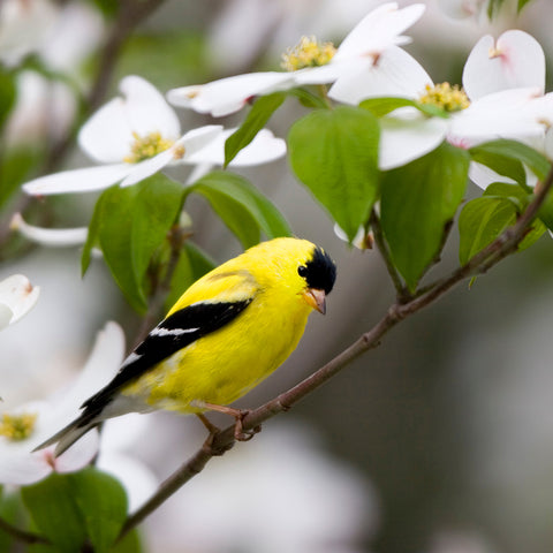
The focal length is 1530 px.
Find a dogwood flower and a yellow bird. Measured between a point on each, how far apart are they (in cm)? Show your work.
Dogwood flower: pixel (141, 143), depth ≈ 54.4 cm
Yellow bird: pixel (217, 338), depth ≈ 50.4 cm
Gap across the image ≈ 7.3 cm
Depth gap = 54.4 - 50.4 = 4.0 cm
Straight-line distance = sqrt(gap across the image^2 + depth gap^2) = sqrt(7.3^2 + 4.0^2) = 8.3 cm
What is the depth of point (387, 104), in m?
0.42
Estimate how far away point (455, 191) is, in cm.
40.3
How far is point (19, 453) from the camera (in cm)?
50.2
